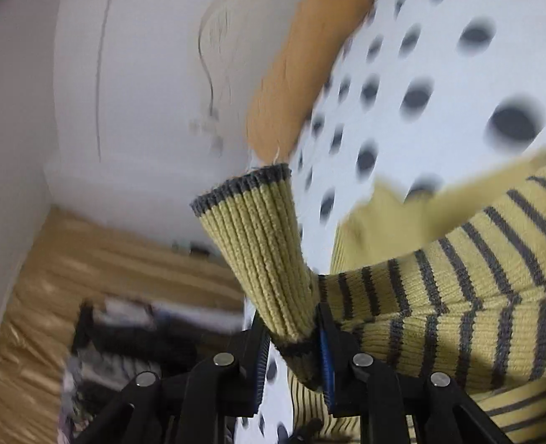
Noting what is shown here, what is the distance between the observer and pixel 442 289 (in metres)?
0.112

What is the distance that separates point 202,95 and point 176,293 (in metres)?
1.470

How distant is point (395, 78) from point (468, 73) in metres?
0.181

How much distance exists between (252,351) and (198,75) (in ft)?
5.758

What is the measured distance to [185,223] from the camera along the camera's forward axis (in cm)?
226.7

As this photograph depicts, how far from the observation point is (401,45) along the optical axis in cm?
36.8

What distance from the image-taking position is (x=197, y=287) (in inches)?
78.47

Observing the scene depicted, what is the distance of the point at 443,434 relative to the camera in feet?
0.113

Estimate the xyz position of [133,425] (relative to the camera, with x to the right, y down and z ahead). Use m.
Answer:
(-0.035, 0.047, 0.040)

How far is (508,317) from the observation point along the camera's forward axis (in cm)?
7.7

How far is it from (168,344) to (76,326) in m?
0.673

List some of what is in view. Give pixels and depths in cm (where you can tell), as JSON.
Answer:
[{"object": "white wall", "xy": [147, 94], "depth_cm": 148.7}, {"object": "striped sleeve", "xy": [482, 286]}, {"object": "tan quilted cover", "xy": [85, 262], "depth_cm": 170.5}]

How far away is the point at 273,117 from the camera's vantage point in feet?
3.150

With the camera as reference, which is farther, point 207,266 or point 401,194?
point 207,266

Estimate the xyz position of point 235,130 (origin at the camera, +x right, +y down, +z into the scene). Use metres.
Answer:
(-0.274, -0.663, 1.777)

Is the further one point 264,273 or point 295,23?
point 295,23

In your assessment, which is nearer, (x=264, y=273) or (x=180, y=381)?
(x=180, y=381)

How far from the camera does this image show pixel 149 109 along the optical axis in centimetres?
157.6
